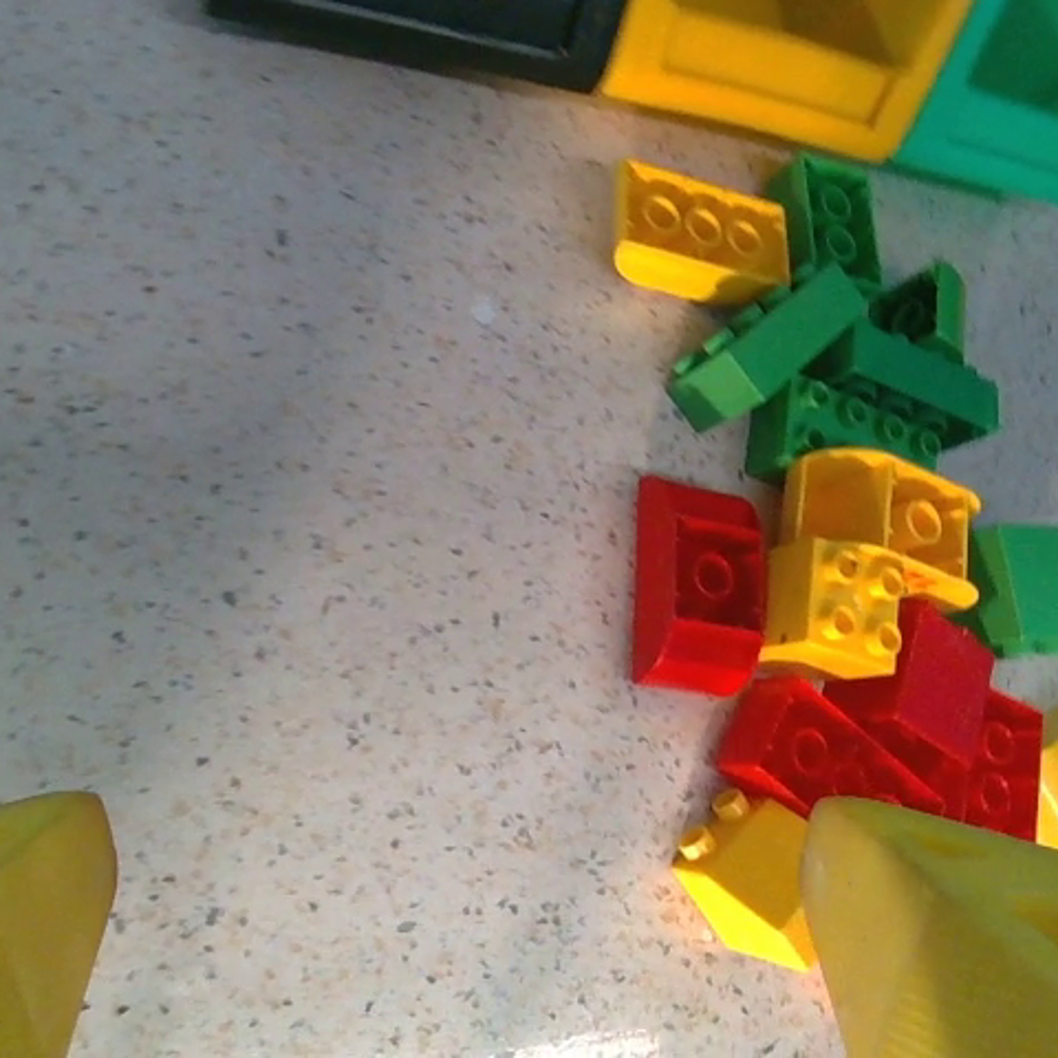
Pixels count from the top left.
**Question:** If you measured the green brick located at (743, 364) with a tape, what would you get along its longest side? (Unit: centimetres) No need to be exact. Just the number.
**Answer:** 7

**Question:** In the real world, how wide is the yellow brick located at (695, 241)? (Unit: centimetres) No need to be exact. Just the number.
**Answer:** 4

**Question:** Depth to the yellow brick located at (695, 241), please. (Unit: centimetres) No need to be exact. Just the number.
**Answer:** 27

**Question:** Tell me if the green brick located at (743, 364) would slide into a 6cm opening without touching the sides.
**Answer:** Yes.

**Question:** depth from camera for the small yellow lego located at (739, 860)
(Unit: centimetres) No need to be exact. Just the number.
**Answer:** 23

